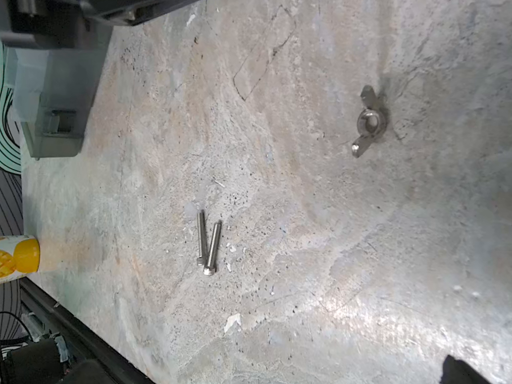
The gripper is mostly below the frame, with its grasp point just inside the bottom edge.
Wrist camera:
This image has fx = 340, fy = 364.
Prompt: From the camera, how far is the silver screw at pixel 216,233? Use inches.
Response: 9.1 in

Prompt: is the silver screw at pixel 216,233 more right than the gripper fingers
Response: no

